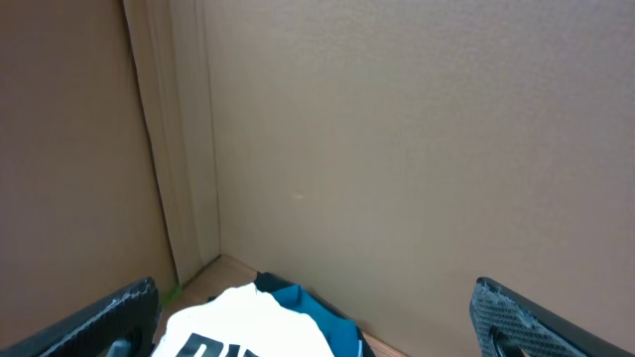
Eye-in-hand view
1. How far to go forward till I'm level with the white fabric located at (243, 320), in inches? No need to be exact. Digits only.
10
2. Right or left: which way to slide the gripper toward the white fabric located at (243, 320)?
left
